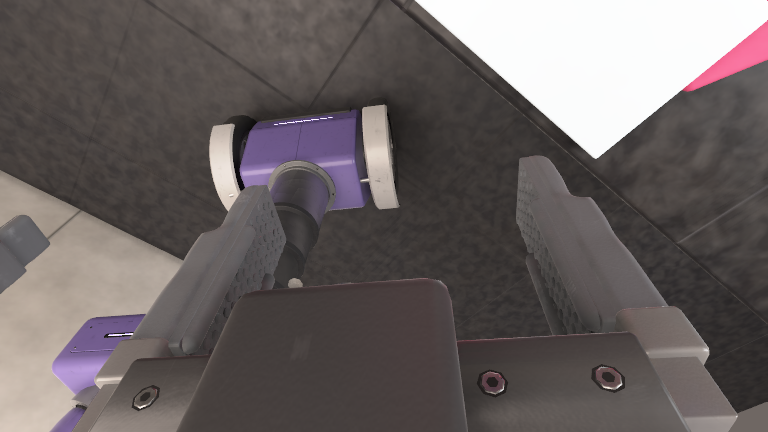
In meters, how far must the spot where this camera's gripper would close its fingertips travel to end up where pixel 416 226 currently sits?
1.538

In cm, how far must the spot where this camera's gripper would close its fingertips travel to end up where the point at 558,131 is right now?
45.2

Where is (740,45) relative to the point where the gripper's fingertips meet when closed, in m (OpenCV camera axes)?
(0.392, -0.183, 0.285)

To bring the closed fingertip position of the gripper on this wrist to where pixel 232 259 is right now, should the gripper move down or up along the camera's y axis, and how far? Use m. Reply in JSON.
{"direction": "down", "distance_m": 0.019}

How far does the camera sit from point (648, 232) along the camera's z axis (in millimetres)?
1656

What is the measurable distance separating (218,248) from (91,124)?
1.743 metres

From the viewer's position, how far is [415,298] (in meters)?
0.053

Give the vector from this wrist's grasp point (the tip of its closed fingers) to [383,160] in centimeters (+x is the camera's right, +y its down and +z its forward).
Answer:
(-0.5, -15.1, 97.0)

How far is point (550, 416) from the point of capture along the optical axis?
5.9 centimetres

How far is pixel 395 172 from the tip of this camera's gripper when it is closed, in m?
1.249

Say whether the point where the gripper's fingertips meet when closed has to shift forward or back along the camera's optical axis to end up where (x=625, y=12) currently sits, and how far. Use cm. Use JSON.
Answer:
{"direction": "forward", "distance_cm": 26.6}

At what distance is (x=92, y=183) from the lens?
1.634m

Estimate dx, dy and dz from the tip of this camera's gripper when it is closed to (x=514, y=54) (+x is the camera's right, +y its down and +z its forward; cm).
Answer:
(14.5, -17.8, 29.8)

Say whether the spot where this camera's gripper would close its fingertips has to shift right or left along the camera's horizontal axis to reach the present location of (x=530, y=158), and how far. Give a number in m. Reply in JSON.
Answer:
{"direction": "right", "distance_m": 0.048}

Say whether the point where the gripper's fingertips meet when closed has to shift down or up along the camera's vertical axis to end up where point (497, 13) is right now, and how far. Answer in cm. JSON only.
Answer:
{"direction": "up", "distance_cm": 21.3}

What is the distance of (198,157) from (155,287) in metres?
0.604

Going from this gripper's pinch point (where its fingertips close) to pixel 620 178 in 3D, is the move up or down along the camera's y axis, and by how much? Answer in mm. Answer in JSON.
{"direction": "up", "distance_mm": 48}

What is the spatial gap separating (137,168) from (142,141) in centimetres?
13.2

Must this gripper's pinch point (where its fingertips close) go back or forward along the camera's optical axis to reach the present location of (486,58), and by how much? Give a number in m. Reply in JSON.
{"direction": "forward", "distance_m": 0.302}

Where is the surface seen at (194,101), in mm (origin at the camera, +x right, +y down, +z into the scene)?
(-670, -405, 1415)
